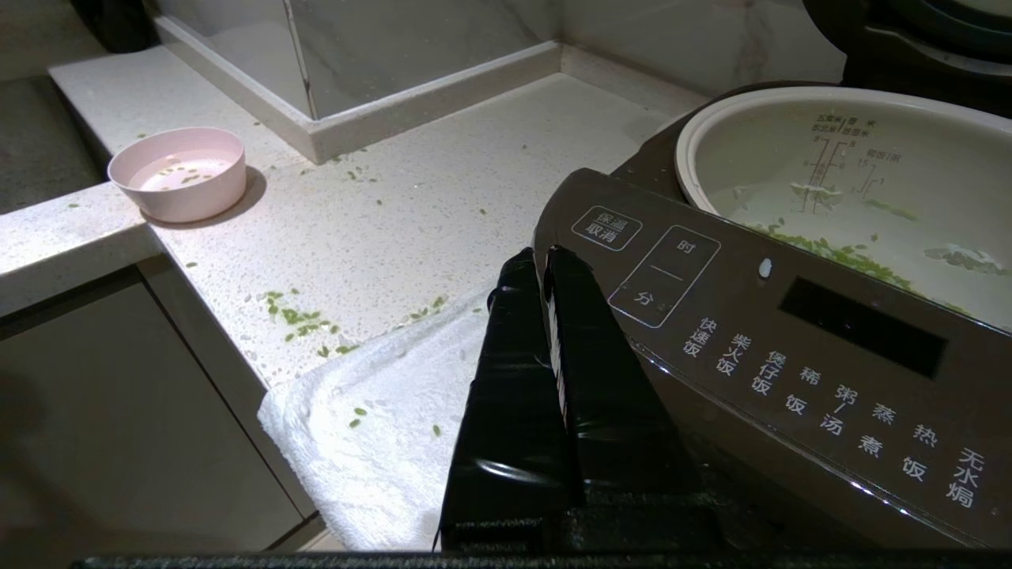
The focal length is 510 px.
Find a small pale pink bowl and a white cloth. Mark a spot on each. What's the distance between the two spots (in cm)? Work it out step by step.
Small pale pink bowl: pixel (177, 171), depth ~ 53.1 cm
White cloth: pixel (370, 469), depth ~ 31.8 cm
Gap in the image plane ~ 35.1 cm
Depth gap = 53.1 - 31.8 = 21.3 cm
Straight-line distance = sqrt(gap in the image plane**2 + depth gap**2) = sqrt(35.1**2 + 21.3**2) = 41.1 cm
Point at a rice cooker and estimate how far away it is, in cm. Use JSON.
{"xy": [785, 299], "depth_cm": 16.1}
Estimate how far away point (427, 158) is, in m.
0.59
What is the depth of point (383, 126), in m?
0.61
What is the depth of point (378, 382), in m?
0.36
